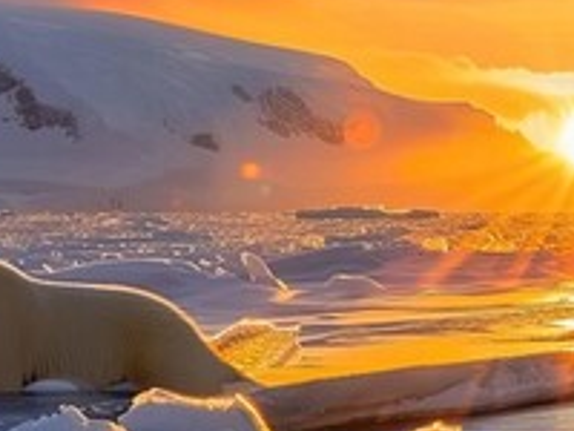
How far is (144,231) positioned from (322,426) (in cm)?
4688

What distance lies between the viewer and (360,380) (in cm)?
947

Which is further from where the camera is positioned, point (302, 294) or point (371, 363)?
point (302, 294)

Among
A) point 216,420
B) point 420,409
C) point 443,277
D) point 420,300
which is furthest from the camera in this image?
point 443,277

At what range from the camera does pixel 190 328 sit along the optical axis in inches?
388

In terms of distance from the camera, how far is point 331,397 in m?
9.14

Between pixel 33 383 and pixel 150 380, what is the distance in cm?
49

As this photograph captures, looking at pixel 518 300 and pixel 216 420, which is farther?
pixel 518 300

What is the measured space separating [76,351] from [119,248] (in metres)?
27.6

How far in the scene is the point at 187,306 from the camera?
1919cm

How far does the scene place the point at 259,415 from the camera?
322 inches

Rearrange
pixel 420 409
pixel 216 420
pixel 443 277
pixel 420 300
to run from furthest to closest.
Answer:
1. pixel 443 277
2. pixel 420 300
3. pixel 420 409
4. pixel 216 420

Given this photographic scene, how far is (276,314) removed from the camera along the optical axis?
689 inches

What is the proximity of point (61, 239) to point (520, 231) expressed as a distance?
20714 millimetres

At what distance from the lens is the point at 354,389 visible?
9342mm

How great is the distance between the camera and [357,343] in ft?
43.8

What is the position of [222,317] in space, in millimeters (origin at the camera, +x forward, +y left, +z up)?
(17098, 479, -759)

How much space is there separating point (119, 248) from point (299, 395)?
28.4m

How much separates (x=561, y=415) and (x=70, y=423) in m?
3.52

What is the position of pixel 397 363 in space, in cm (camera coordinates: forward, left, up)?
(1090, -53, -70)

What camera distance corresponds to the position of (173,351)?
380 inches

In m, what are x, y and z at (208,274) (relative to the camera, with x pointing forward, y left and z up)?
(22.30, 0.76, -0.57)

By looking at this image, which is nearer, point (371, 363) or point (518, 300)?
point (371, 363)
